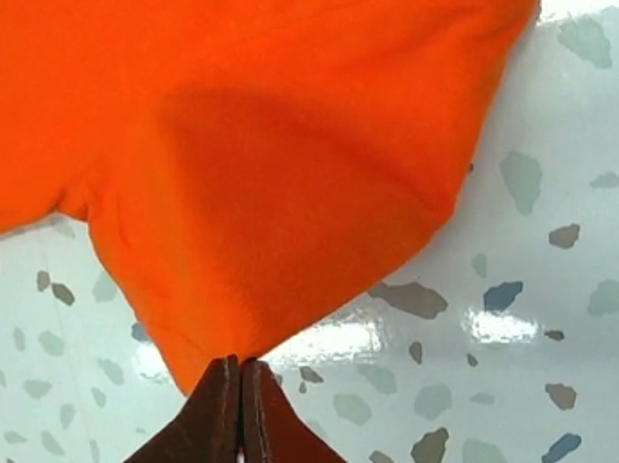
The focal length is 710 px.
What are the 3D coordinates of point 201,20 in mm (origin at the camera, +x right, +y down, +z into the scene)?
(-41, -79, 270)

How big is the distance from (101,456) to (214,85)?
185mm

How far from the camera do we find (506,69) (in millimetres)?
242

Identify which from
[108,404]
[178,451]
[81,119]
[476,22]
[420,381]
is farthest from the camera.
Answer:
[108,404]

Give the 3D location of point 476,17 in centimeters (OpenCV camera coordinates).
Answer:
(5.1, -6.6, 22.9)

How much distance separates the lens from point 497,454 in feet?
0.85

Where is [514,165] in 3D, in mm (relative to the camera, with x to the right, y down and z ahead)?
(68, -22, 245)

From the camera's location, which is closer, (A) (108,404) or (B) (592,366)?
(B) (592,366)

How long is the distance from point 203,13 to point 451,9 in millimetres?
93

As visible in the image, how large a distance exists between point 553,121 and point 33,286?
0.23 m

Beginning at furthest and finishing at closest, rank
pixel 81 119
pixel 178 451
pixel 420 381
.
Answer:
pixel 81 119, pixel 420 381, pixel 178 451

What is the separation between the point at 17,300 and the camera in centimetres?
32.9

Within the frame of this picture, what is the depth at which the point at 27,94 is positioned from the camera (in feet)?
1.00

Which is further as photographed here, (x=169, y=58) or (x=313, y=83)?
(x=169, y=58)

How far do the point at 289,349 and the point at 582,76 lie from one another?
5.61 inches

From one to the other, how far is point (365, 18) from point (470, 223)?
0.08 m

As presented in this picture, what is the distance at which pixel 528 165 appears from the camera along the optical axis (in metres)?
0.24

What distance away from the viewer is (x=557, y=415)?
25.1 centimetres

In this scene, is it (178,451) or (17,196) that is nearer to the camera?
(178,451)

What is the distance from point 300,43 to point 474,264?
9.8 cm

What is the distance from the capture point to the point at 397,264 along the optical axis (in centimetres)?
22.0

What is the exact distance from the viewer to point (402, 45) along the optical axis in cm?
23.7

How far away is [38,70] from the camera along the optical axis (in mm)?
301
